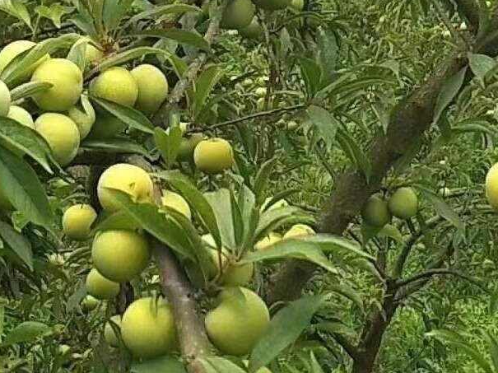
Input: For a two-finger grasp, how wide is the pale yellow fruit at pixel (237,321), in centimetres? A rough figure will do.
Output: The pale yellow fruit at pixel (237,321): about 4 cm.
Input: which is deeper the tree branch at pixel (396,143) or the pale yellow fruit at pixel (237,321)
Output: The more distant is the tree branch.
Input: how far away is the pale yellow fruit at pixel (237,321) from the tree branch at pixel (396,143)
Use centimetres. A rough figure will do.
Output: Close to 56 cm.
